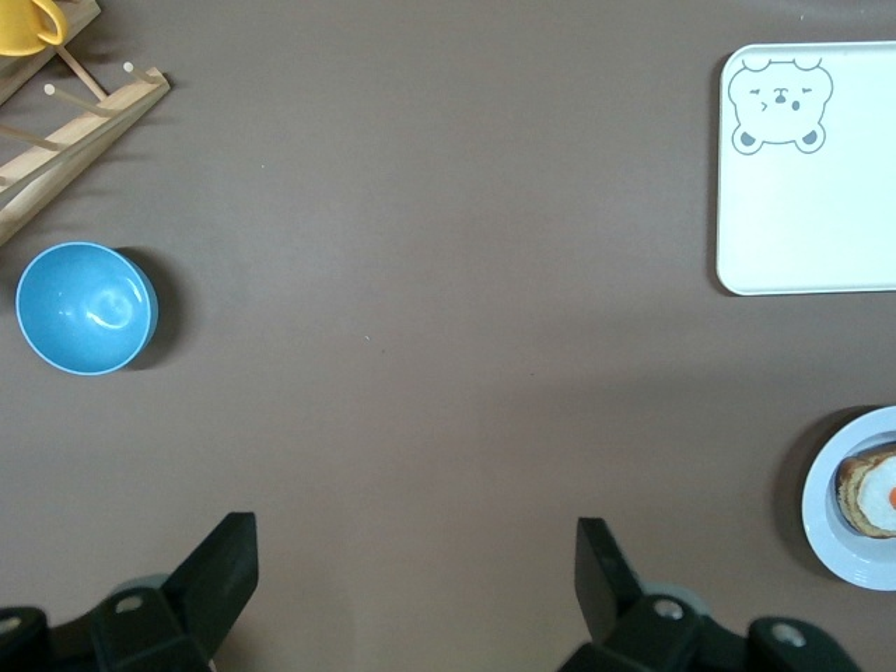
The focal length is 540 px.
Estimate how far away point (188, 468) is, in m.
0.621
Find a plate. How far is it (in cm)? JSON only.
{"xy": [825, 538], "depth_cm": 62.0}
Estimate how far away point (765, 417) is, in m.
0.632
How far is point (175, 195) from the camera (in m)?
0.587
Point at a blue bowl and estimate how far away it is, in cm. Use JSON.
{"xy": [86, 307], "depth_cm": 58.6}
